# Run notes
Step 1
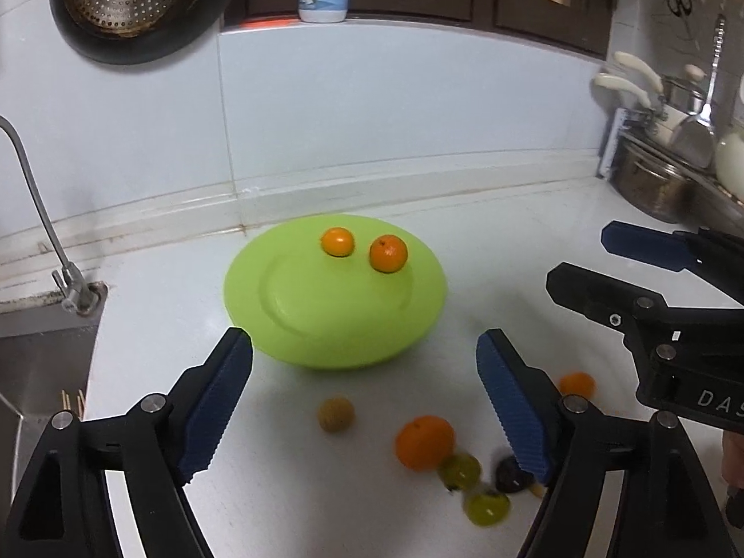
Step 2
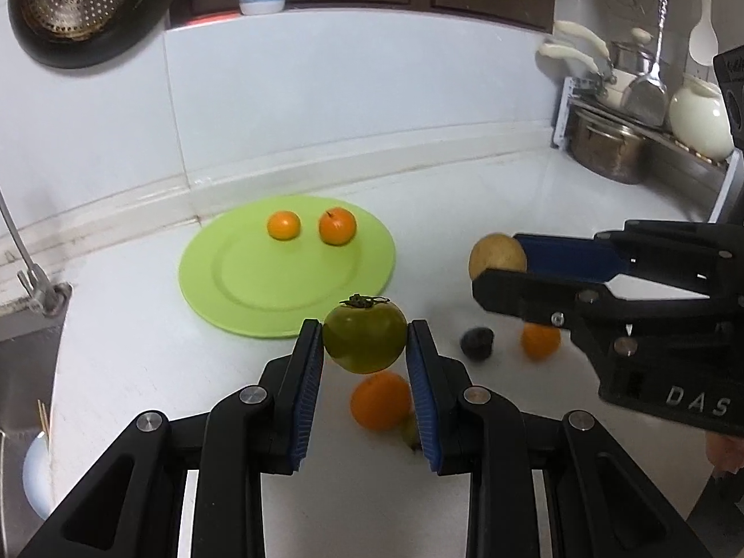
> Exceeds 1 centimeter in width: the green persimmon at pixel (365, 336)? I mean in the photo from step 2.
Yes.
